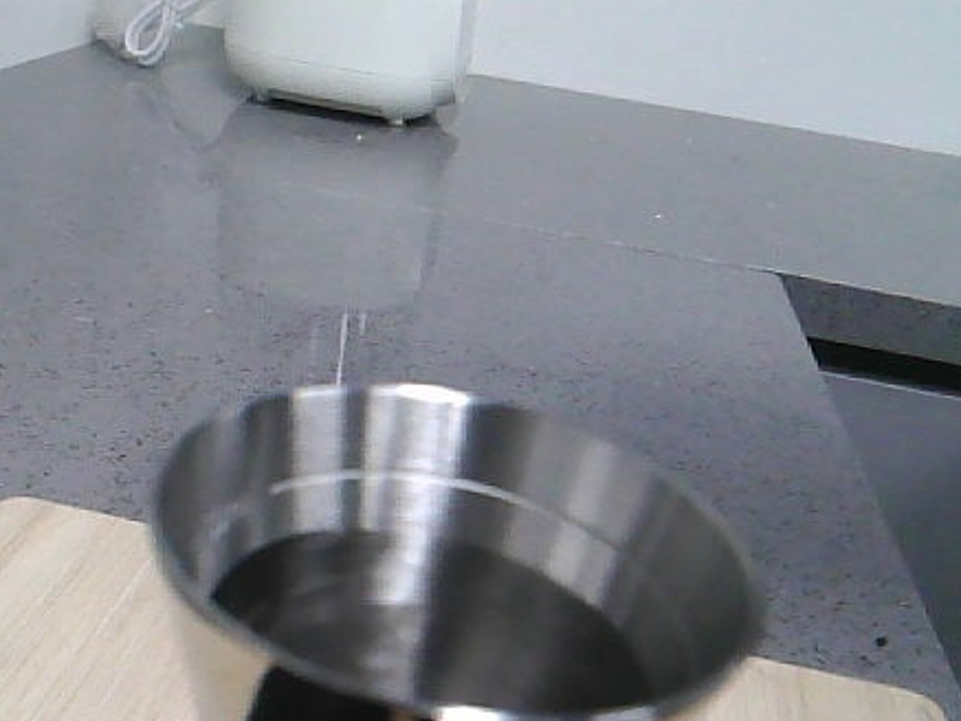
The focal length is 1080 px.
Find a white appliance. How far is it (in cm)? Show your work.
Pixel: (388, 58)
Edges: (229, 60), (467, 60)
Apparent size = 467 - 229 = 238 px
Real size ~ 20.1 cm
Distance = focal length * real size / apparent size = 1080 * 20.1 / 238 = 91.2 cm
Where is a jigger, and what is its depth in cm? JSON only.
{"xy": [447, 596], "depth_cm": 10.6}
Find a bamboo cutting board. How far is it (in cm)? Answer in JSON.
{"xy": [3, 717], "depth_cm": 25.0}
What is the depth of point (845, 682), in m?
0.303
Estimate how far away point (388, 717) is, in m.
0.065
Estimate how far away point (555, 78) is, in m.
1.191
